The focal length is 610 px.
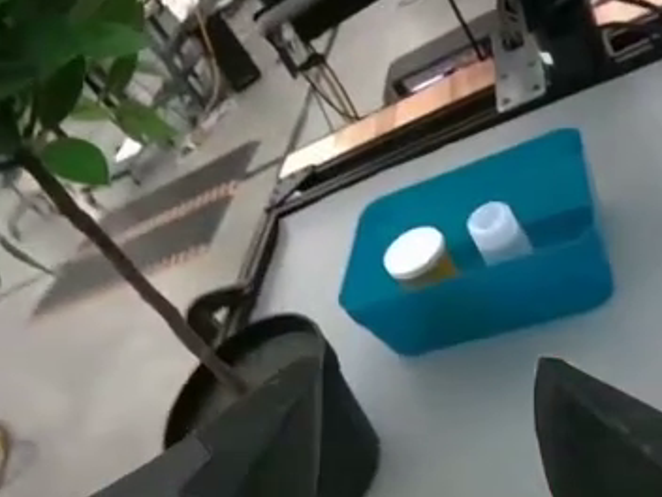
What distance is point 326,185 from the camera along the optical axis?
714mm

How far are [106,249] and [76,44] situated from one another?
0.380 ft

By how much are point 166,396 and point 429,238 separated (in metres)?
2.065

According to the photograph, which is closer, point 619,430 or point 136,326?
point 619,430

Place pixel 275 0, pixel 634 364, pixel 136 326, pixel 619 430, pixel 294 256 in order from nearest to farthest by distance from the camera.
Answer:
pixel 619 430, pixel 634 364, pixel 294 256, pixel 275 0, pixel 136 326

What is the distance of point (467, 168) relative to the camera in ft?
1.544

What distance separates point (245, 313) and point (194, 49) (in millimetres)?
4314

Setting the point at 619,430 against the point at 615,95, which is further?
the point at 615,95

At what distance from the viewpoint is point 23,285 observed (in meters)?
4.228

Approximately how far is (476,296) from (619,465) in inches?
12.81

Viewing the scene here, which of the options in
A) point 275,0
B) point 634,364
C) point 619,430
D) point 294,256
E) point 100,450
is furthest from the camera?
point 100,450

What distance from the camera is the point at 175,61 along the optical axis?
15.011ft

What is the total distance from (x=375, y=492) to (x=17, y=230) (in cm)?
558.9

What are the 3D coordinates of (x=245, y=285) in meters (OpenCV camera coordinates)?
(-0.086, 0.038, 0.631)

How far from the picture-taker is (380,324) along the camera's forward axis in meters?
0.429

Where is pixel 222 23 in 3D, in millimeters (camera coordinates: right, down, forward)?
(-766, -1608, 4501)

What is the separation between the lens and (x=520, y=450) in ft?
1.126

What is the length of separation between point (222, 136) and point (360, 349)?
383.2 cm

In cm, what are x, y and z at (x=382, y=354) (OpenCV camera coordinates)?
(4.1, 8.3, 46.9)

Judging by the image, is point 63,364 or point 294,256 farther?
point 63,364

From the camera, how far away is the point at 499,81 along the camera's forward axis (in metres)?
0.640

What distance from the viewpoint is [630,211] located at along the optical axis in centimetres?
42.7

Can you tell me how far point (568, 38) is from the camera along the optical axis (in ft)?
1.815
